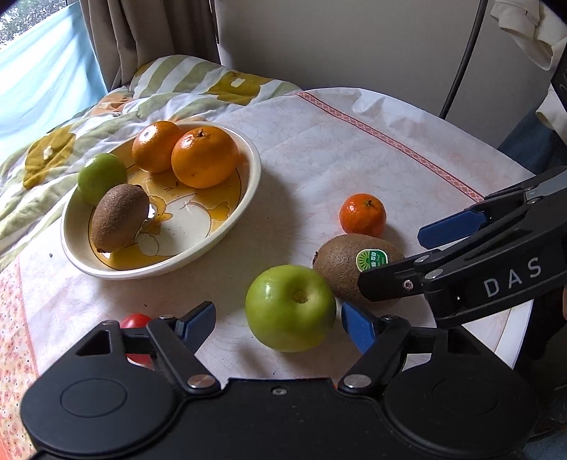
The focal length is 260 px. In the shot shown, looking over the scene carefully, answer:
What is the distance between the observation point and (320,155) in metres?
0.277

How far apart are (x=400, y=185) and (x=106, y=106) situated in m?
1.068

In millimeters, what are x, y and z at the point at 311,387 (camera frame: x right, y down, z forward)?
(8, 36, 61)

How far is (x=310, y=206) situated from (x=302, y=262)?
2.29 inches

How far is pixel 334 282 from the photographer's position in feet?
0.532

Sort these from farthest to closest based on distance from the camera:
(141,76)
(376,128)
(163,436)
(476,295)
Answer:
(141,76), (376,128), (476,295), (163,436)

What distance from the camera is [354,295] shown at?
157mm

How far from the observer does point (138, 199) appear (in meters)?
0.185

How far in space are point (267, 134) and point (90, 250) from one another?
23.5 centimetres

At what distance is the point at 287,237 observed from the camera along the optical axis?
214mm

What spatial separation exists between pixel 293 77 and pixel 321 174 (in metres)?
0.923

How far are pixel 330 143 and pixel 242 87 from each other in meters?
0.622

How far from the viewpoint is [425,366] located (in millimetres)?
61

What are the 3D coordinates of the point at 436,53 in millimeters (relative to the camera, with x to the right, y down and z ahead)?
(436, -535, 487)

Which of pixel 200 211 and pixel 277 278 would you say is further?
pixel 200 211

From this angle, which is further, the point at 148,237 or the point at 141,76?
the point at 141,76

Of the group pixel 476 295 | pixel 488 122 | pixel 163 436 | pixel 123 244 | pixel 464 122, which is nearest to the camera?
pixel 163 436

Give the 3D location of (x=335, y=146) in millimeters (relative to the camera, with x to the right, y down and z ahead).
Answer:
(65, -117, 288)

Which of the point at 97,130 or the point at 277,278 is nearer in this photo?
the point at 277,278

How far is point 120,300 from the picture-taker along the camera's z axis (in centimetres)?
18.0

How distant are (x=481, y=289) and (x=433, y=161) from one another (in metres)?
0.277

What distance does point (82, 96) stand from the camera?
2.963 ft

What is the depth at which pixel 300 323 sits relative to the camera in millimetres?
130
